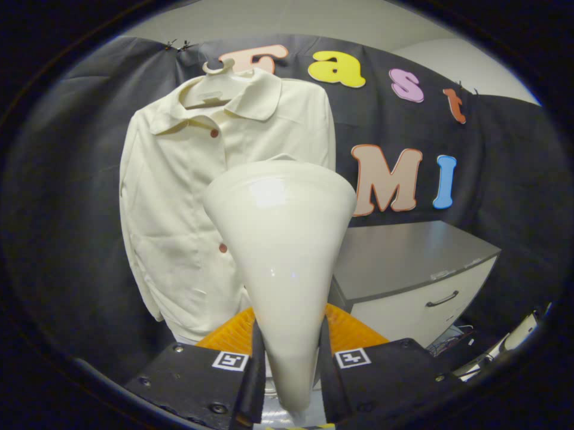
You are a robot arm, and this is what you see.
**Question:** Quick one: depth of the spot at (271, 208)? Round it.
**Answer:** roughly 10 centimeters

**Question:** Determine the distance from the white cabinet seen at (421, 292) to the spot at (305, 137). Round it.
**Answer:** roughly 40 centimeters

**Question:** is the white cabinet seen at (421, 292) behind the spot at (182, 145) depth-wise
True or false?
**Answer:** true

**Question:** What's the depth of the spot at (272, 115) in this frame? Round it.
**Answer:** roughly 25 centimeters

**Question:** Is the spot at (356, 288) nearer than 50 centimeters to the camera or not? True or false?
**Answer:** true

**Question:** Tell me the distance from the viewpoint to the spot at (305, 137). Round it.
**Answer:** roughly 27 centimeters

